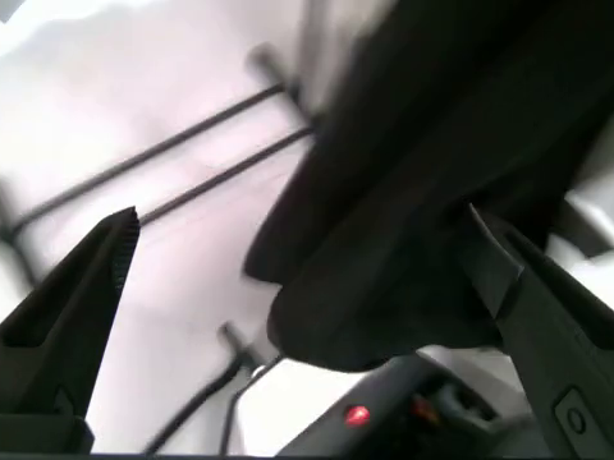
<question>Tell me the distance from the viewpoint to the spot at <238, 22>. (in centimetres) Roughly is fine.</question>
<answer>The spot at <238, 22> is at a depth of 112 centimetres.</answer>
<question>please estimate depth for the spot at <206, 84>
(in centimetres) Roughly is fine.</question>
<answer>The spot at <206, 84> has a depth from the camera of 105 centimetres.</answer>
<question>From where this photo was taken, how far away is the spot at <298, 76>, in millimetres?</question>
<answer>Looking through the camera, the spot at <298, 76> is about 1079 millimetres away.</answer>
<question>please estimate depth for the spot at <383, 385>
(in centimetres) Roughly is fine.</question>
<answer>From the lens, the spot at <383, 385> is about 60 centimetres away.</answer>
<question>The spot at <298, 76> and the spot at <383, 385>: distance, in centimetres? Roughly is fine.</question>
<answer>The segment joining the spot at <298, 76> and the spot at <383, 385> has a length of 79 centimetres.</answer>
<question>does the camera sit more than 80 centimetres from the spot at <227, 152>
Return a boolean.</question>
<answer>true</answer>
